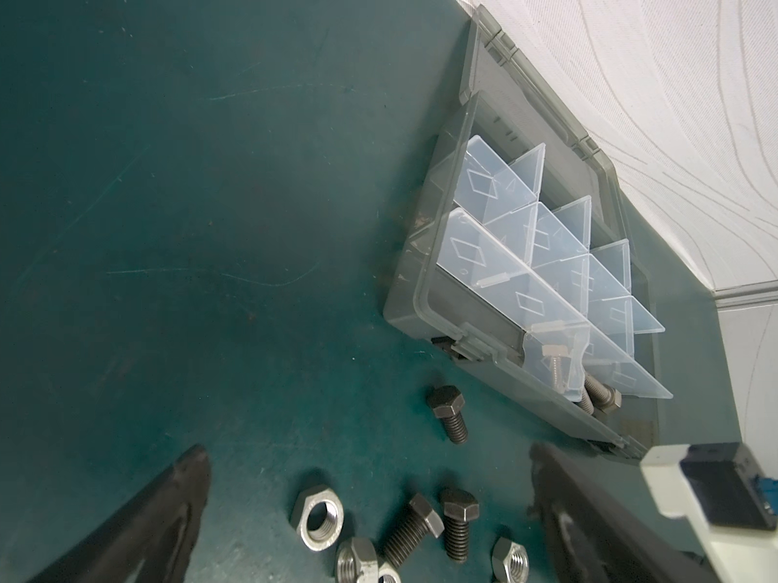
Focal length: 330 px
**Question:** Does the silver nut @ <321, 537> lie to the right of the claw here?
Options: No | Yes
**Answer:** No

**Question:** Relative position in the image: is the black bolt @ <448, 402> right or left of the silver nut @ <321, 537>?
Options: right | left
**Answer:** right

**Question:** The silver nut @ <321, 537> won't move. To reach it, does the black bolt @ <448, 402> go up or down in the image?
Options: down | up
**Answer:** down

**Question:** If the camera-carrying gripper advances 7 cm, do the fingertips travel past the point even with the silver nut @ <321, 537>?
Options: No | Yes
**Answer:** Yes

